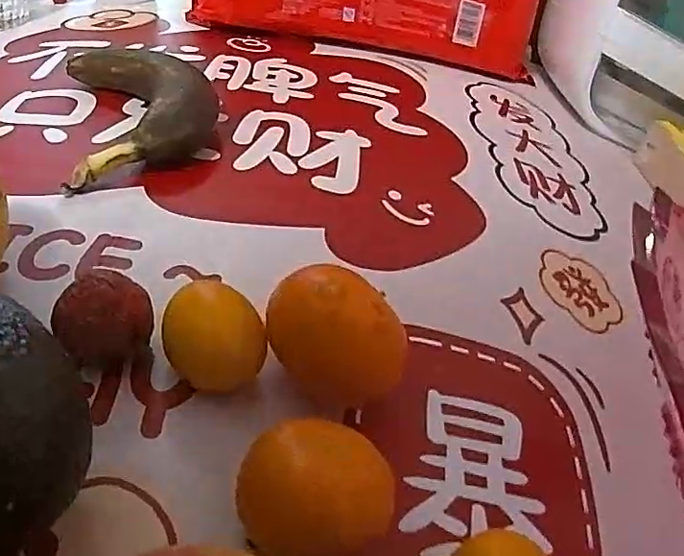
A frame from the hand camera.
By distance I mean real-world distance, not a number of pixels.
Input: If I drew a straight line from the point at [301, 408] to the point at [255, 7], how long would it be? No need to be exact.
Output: 0.36 m
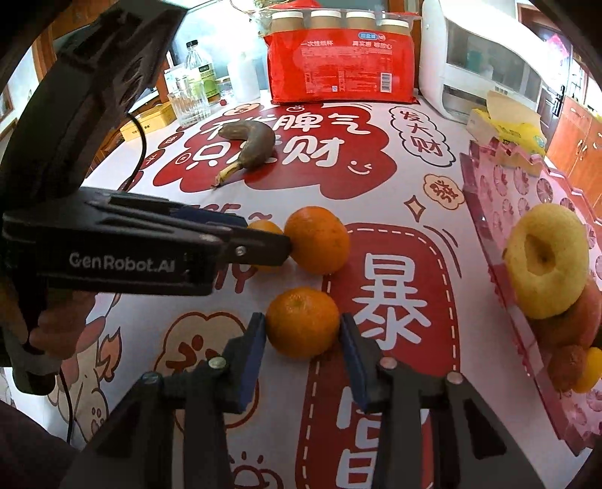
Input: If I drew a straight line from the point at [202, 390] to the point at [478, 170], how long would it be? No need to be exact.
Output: 0.20 m
